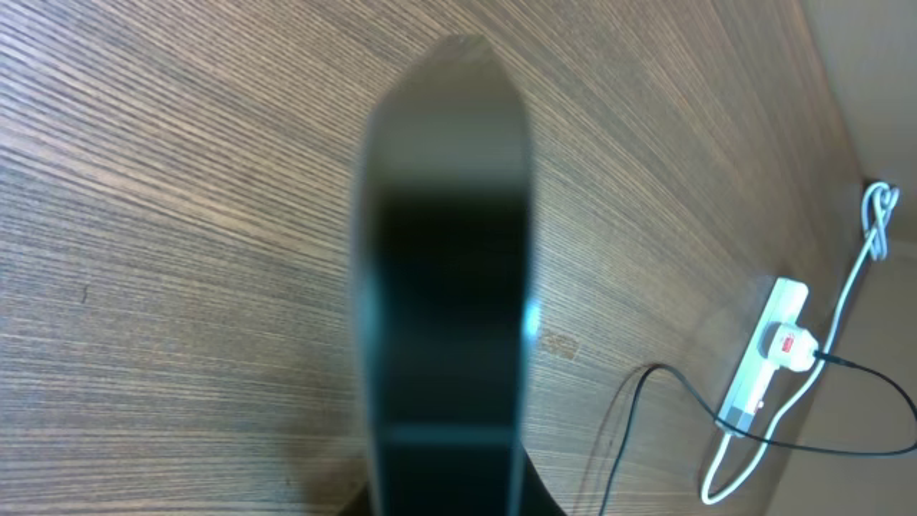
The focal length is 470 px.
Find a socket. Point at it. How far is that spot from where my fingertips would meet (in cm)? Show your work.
Where the fingertips would meet: at (454, 423), depth ~ 9.5 cm
Socket: at (755, 370), depth ~ 56.2 cm
Forward = object depth - fingertip depth = 56.2 - 9.5 = 46.7 cm
Right of the fingertips ~ 36.3 cm
Down from the fingertips ~ 10.2 cm
Distance = sqrt(forward**2 + right**2 + down**2) = sqrt(46.7**2 + 36.3**2 + 10.2**2) = 60.0 cm
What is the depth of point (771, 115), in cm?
46.1
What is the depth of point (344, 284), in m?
0.230
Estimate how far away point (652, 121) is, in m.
0.347
